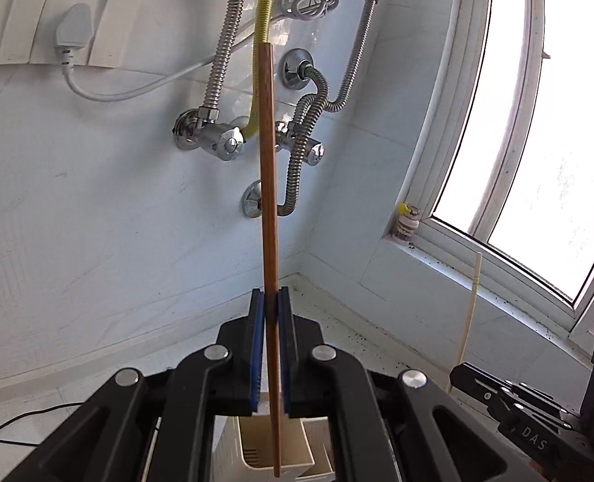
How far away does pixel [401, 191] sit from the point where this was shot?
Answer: 53.0 cm
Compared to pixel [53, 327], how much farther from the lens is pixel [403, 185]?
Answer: 28.1 cm
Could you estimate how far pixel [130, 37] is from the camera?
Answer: 17.2 cm
